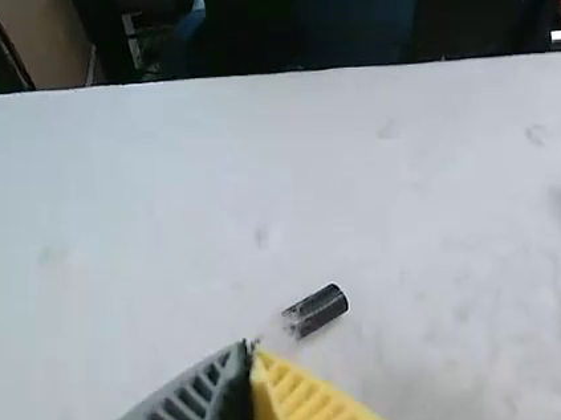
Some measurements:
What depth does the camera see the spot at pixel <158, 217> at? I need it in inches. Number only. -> 16.5
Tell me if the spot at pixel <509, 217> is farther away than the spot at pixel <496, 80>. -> no
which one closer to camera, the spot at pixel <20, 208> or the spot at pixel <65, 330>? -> spot at pixel <65, 330>
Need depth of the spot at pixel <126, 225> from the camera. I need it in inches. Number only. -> 16.3
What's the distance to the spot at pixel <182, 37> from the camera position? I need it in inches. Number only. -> 35.0
